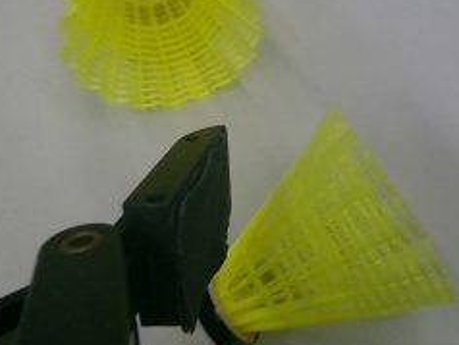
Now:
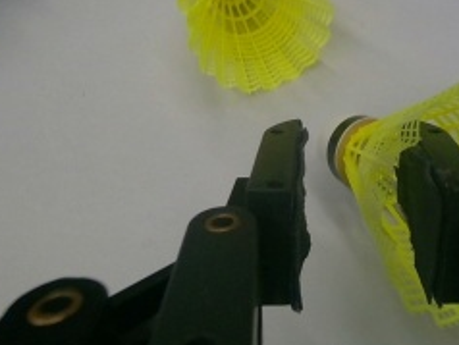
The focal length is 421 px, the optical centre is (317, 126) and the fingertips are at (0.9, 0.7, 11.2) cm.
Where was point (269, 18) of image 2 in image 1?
[184, 10]
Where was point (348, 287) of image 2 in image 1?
out of view
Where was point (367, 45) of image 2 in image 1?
[295, 66]
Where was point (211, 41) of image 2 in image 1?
[102, 30]
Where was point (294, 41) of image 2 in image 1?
[209, 49]
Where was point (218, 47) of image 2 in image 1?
[111, 39]
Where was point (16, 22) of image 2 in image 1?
out of view
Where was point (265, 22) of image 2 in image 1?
[178, 14]
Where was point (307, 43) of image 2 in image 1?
[225, 56]
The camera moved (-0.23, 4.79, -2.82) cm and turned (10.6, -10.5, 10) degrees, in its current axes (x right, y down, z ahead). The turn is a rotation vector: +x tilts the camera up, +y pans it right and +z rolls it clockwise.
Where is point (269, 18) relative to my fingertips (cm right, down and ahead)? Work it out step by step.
In image 1: (184, 10)
Lens distortion: small
With the camera's turn undone = (184, 10) rotated by (-10.6, 10.5, -10) degrees = (257, 110)
Shift in y = 110 - 18 = 92 px
Pixels from centre = 110 - 126 = -16 px
Depth = (focal length * move down - pixels from centre * move ahead) / shift = (421 * 4.79 - (-16) * (-2.82)) / 92 = (2016.59 - 45.12) / 92 = 1971.47 / 92 = 21.4 cm
Right of the camera = (x - centre x) * depth / focal length = (269 - 317) * 21.4 / 421 = -2.4 cm
Down from the camera = (y - centre y) * depth / focal length = (18 - 126) * 21.4 / 421 = -5.5 cm
From the fingertips = (right, down, depth) - fingertips = (-2.4, -5.5, 21.4) - (0.9, 0.7, 11.2) = (-3.3, -6.2, 10.2) cm
Between the fingers? no
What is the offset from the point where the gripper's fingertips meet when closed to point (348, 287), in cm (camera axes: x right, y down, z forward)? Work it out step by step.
In image 1: out of view, so can't triangulate
Depth by eye ~ 14.3 cm
Right of the camera = (x - centre x) * depth / focal length = (348 - 317) * 14.3 / 421 = 1.1 cm
Down from the camera = (y - centre y) * depth / focal length = (287 - 126) * 14.3 / 421 = 5.5 cm
From the fingertips = (right, down, depth) - fingertips = (1.1, 5.5, 14.3) - (0.9, 0.7, 11.2) = (0.2, 4.8, 3.1) cm
Between the fingers? no
